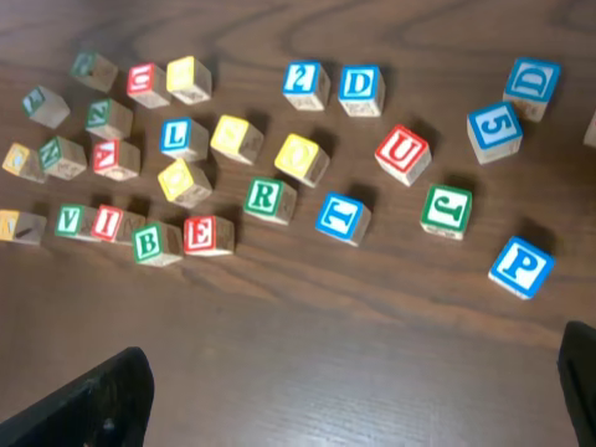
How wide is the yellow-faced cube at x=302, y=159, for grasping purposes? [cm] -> 3.9 cm
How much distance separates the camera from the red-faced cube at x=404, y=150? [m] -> 0.299 m
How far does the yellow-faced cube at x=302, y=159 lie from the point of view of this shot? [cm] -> 32.3 cm
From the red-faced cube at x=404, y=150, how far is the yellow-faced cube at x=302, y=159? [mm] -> 82 mm
